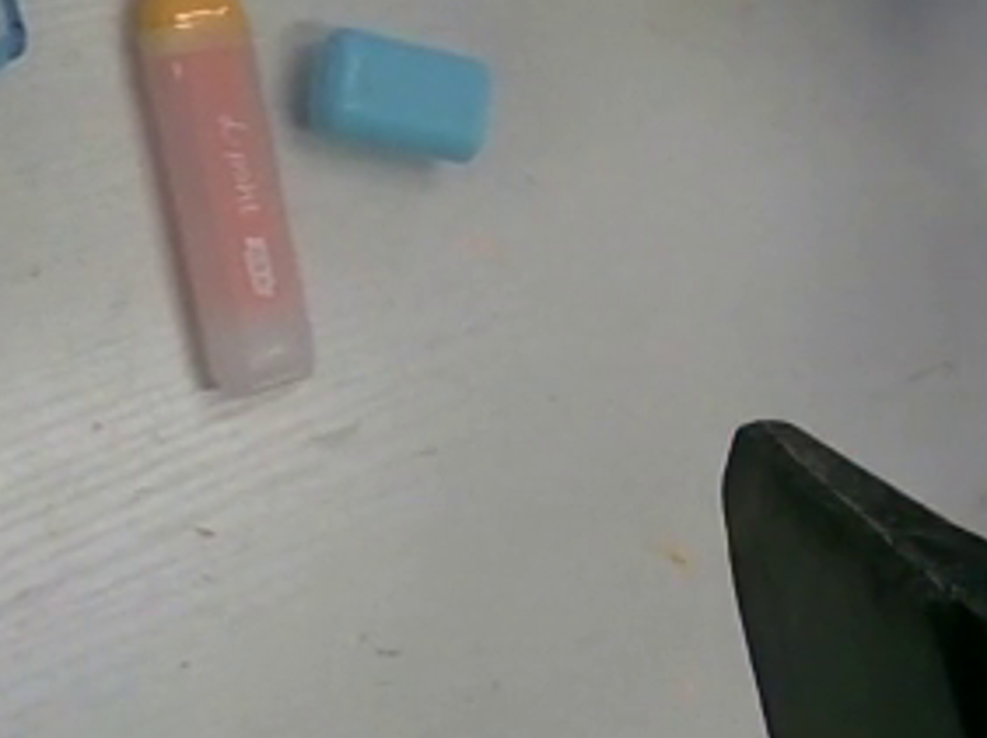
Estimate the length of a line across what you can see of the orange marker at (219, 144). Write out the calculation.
Physical span ≈ 2.3 cm
Endpoints: (160, 156), (270, 134)
Apparent span = √((270 − 160)² + (156 − 134)²) = 112 px
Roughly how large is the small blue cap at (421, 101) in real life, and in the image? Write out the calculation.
Physical span ≈ 4.3 cm
Endpoints: (308, 73), (488, 118)
Apparent span = √((488 − 308)² + (118 − 73)²) = 186 px
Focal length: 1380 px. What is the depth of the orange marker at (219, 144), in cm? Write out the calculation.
Distance = focal length × physical span / apparent span = 1380 × 2.3 / 112 = 28.3 cm
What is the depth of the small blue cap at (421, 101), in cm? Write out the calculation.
Distance = focal length × physical span / apparent span = 1380 × 4.3 / 186 = 31.9 cm
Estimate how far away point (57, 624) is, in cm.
28.1
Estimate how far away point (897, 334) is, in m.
0.412
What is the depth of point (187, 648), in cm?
29.6
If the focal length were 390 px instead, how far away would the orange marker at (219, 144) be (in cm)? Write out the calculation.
Distance = focal length × physical span / apparent span = 390 × 2.3 / 112 = 8.0 cm
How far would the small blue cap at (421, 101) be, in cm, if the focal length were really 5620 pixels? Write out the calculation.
Distance = focal length × physical span / apparent span = 5620 × 4.3 / 186 = 129.9 cm
